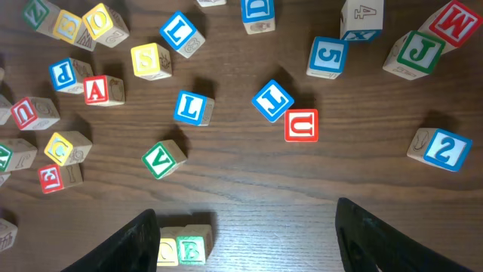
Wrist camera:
### Should a planner that only sees the right half of the picture be able to grasp the yellow cube near (x=69, y=22)?
[A] no
[B] yes
[A] no

### Were the pale yellow-faced cube near (x=152, y=60) and the green block near (x=419, y=54) swapped, would the camera then see the pale yellow-faced cube near (x=152, y=60) to the right or left of the green block near (x=419, y=54)?
[A] right
[B] left
[A] right

### Turning the picture 90 degrees clockwise into portrait, which half would hold the yellow cube near (x=69, y=22), the top or bottom?
[A] top
[B] bottom
[A] top

### Would the horizontal pixel coordinate of the centre be larger than that of the green block near (x=419, y=54)?
[A] no
[B] yes
[A] no

